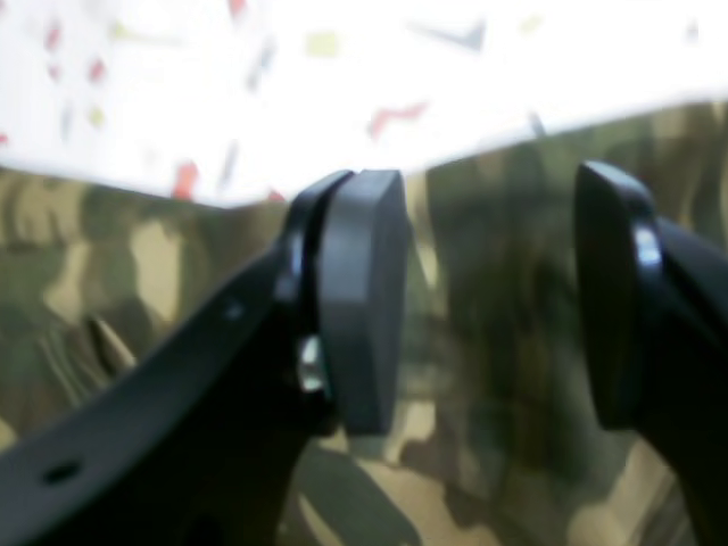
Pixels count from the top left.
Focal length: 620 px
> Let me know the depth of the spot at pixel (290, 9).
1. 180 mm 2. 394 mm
1
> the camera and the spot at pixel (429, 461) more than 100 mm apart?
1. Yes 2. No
1
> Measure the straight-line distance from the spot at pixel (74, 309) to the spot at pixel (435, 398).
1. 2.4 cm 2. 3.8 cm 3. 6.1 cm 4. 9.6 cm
4
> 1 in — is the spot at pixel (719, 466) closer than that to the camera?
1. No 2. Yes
1
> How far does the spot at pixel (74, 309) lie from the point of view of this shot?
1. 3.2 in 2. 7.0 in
2
